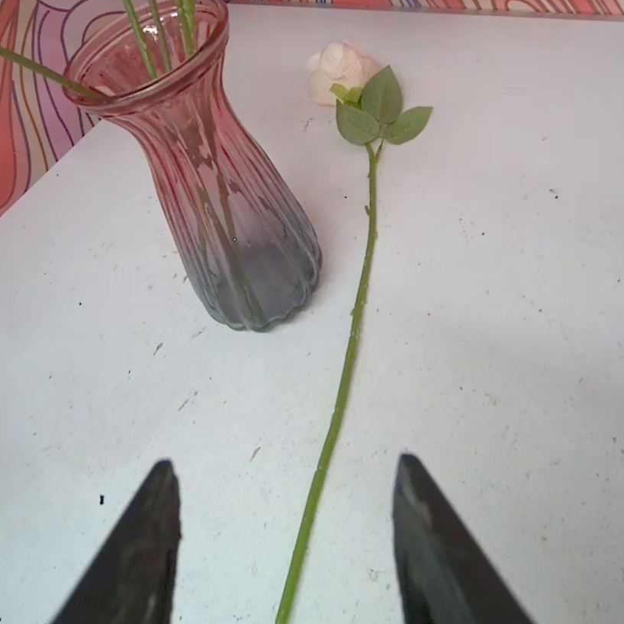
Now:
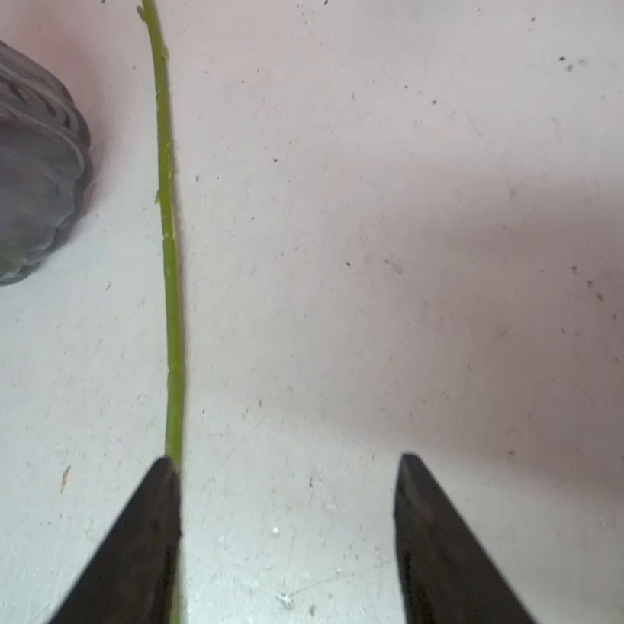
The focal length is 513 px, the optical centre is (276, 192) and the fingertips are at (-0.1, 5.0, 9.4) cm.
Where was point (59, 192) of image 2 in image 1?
[301, 290]
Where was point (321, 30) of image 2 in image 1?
[476, 248]
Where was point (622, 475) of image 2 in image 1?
[620, 580]
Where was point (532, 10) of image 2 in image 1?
[619, 275]
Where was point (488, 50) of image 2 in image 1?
[583, 290]
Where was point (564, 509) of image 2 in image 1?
[574, 587]
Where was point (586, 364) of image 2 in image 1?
[609, 501]
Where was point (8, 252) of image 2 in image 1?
[266, 311]
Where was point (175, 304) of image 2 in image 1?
[347, 376]
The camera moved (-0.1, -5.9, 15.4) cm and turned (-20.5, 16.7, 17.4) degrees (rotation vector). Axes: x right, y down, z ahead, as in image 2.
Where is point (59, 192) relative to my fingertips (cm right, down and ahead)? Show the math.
Same point in image 1: (301, 290)
Lens distortion: small
With the camera's turn undone = (301, 290) rotated by (20.5, -16.7, -17.4) degrees = (150, 117)
Disparity in x = 150 - 59 = 91 px
Pixels from centre = 150 - 276 = -126 px
Depth = (focal length · move right - pixels from centre · move ahead) / disparity = (513 · (-0.1) - (-126) · 15.4) / 91 = (-51.3 - (-1940.4)) / 91 = 1889.1 / 91 = 20.8 cm
Right of the camera = (x - centre x) · depth / focal length = (59 - 276) · 20.8 / 513 = -8.8 cm
Down from the camera = (y - centre y) · depth / focal length = (192 - 192) · 20.8 / 513 = 0.0 cm
Offset = (right, down, depth) - fingertips = (-8.8, 0.0, 20.8) - (-0.1, 5.0, 9.4) = (-8.7, -5.0, 11.4) cm
Would the fingertips close on that exact spot? no
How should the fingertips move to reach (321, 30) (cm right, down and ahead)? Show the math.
Same point in image 1: (476, 248)
Lens distortion: small
With the camera's turn undone = (476, 248) rotated by (20.5, -16.7, -17.4) degrees = (302, 26)
Disparity in x = 302 - 321 = -19 px
Pixels from centre = 302 - 276 = 26 px
Depth = (focal length · move right - pixels from centre · move ahead) / disparity = (513 · (-0.1) - 26 · 15.4) / (-19) = (-51.3 - 400.4) / (-19) = -451.7 / (-19) = 23.8 cm
Right of the camera ≈ 2.1 cm
Down from the camera ≈ -7.0 cm
Offset = (right, down, depth) - fingertips = (2.1, -7.0, 23.8) - (-0.1, 5.0, 9.4) = (2.2, -12.0, 14.4) cm
Would the fingertips close on that exact spot? no
